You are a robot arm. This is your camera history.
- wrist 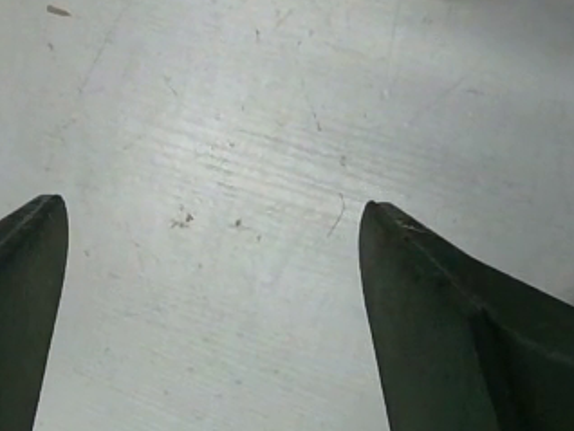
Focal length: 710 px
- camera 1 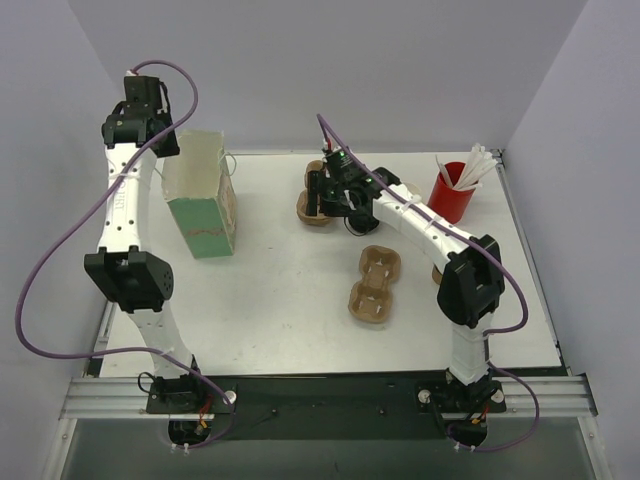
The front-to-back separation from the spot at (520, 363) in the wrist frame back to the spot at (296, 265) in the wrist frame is 25 cm.
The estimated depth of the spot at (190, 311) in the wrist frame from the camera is 34 cm.
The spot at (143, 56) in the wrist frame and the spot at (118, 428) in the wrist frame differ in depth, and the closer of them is the spot at (143, 56) in the wrist frame.
